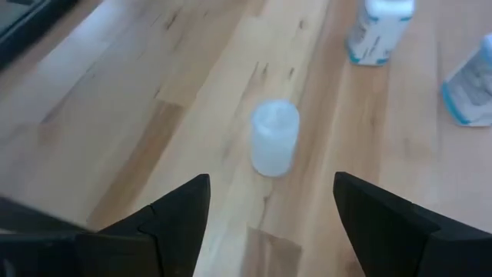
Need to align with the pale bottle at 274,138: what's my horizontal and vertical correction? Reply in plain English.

Just 0.5 cm to the right and 0.5 cm up.

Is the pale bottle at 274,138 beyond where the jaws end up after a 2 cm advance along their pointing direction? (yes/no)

yes

